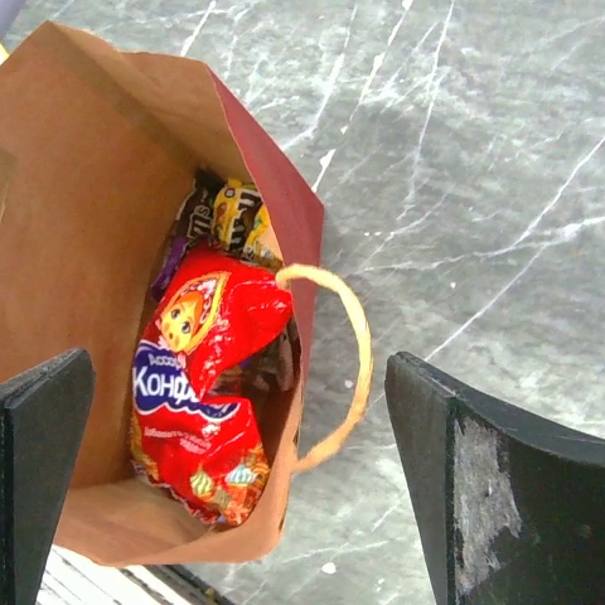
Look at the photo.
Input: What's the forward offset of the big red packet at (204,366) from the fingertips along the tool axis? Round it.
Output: roughly 9 centimeters
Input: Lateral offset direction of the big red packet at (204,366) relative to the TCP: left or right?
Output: left
